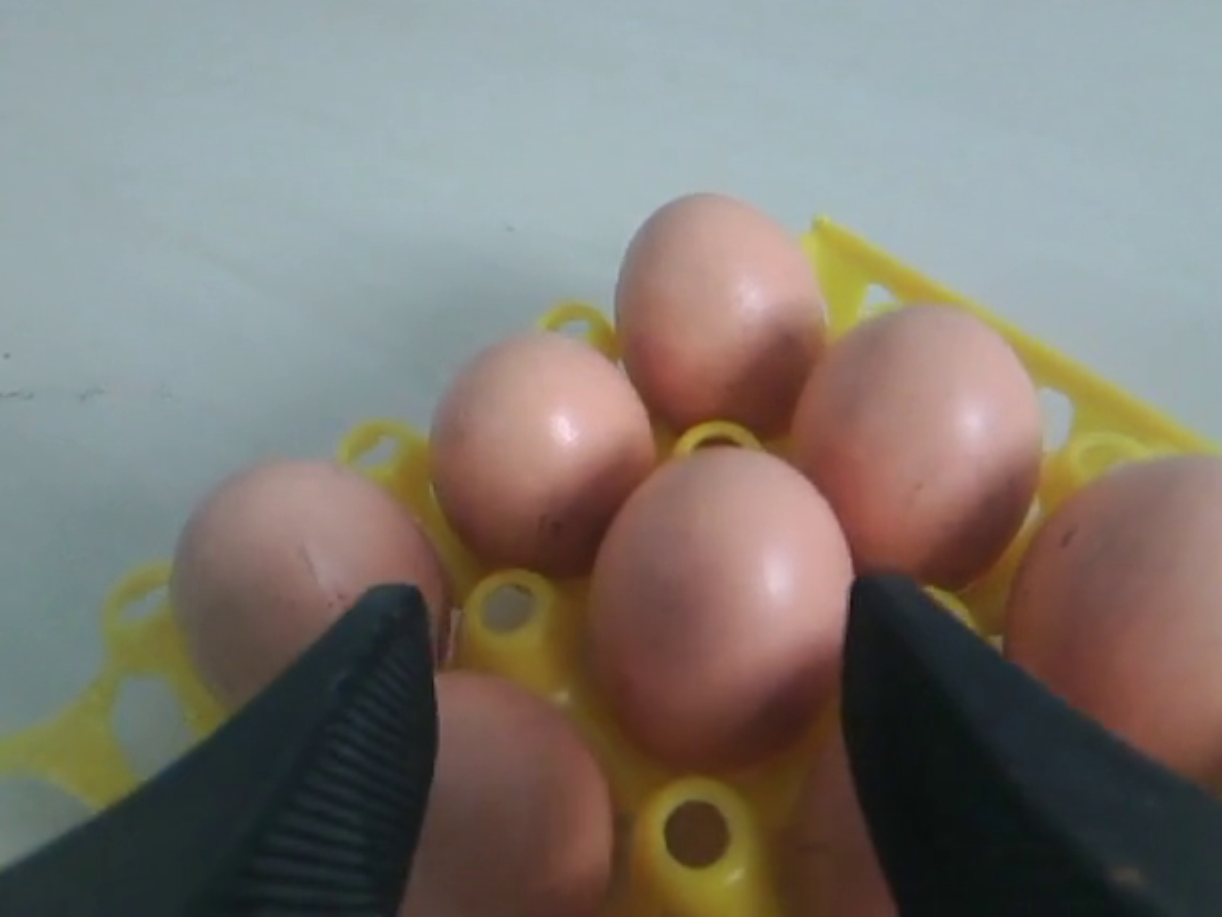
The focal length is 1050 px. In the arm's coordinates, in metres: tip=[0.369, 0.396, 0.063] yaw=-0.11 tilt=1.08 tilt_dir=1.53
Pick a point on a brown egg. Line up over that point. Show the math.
Brown egg: at (917, 426)
Spot straight below the gripper: (667, 794)
Offset right in the image ≈ 0.042 m
Offset up in the image ≈ 0.049 m
Image right, in the arm's axes = (cos(yaw), sin(yaw)) = (cos(-0.11), sin(-0.11)) = (0.994, -0.110)
Image up, in the arm's axes = (-sin(yaw), cos(yaw)) = (0.110, 0.994)
Move = offset right × image right + offset up × image up = 0.042 × (0.994, -0.110) + 0.049 × (0.110, 0.994) = (0.047, 0.044) m
Goal = tip + move = (0.369, 0.396) + (0.047, 0.044) = (0.416, 0.440) m
Distance to move = √(0.047² + 0.044²) = 0.064 m
Lined up before the move (within 0.02 m)? 0.064 ≥ 0.02, so no
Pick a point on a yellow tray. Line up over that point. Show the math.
Yellow tray: at (73, 751)
Spot straight below the gripper: (667, 794)
Offset right in the image ≈ -0.113 m
Offset up in the image ≈ 0.021 m
Image right, in the arm's axes = (cos(yaw), sin(yaw)) = (cos(-0.11), sin(-0.11)) = (0.994, -0.110)
Image up, in the arm's axes = (-sin(yaw), cos(yaw)) = (0.110, 0.994)
Move = offset right × image right + offset up × image up = -0.113 × (0.994, -0.110) + 0.021 × (0.110, 0.994) = (-0.110, 0.033) m
Goal = tip + move = (0.369, 0.396) + (-0.110, 0.033) = (0.259, 0.429) m
Distance to move = √((-0.110)² + 0.033²) = 0.115 m
Lined up before the move (within 0.02 m)? 0.115 ≥ 0.02, so no
